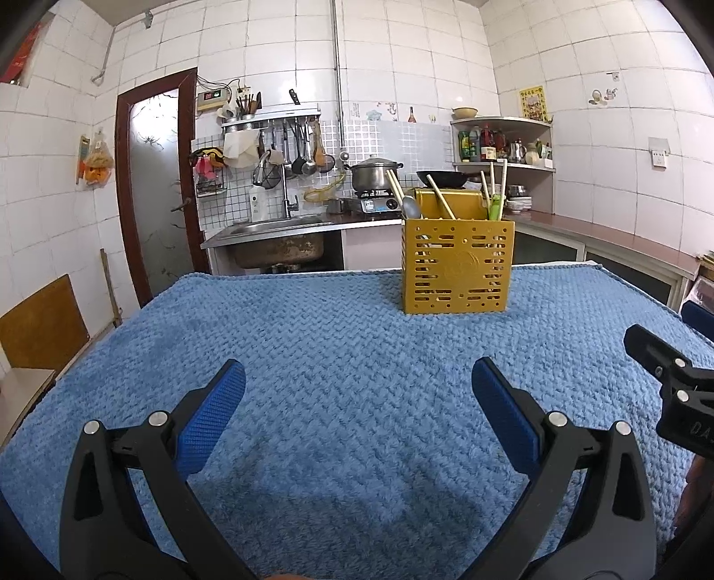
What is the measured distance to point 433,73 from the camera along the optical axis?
1.525 meters

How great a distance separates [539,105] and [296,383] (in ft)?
7.273

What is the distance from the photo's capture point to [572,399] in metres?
0.182

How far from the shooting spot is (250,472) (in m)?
0.153

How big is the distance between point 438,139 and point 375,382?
193.1 centimetres

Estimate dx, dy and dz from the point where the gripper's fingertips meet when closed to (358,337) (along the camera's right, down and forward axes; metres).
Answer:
(0.002, 0.028, 0.195)

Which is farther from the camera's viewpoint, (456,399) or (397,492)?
(456,399)

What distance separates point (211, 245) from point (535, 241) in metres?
1.513

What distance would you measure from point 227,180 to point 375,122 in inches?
39.62

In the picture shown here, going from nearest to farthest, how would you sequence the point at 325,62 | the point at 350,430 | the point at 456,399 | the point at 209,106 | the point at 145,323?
the point at 350,430
the point at 456,399
the point at 145,323
the point at 209,106
the point at 325,62

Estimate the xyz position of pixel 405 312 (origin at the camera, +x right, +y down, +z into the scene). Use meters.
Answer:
(0.067, 0.039, 0.376)

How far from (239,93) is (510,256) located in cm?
173.8

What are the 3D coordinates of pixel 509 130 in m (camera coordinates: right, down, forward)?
(1.132, -1.139, 1.582)

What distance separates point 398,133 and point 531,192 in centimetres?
106.8

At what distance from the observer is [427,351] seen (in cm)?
28.7

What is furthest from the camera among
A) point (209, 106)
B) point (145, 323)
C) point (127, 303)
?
point (127, 303)

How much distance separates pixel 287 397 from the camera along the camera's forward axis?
0.231m

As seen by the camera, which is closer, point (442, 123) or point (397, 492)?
point (397, 492)

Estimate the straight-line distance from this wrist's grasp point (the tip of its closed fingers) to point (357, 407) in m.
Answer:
0.112

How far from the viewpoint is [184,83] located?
3.787ft

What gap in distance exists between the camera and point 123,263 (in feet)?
4.658

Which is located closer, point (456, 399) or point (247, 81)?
point (456, 399)

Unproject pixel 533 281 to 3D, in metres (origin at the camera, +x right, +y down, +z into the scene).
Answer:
(0.343, -0.006, 0.455)

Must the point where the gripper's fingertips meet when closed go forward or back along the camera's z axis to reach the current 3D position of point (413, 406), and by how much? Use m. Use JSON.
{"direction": "forward", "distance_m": 0.085}

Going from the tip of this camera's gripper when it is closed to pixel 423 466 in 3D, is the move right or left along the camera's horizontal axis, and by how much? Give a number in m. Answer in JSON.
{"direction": "right", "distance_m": 0.047}

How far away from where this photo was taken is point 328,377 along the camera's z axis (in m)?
0.258

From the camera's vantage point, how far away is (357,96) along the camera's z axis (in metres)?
1.482
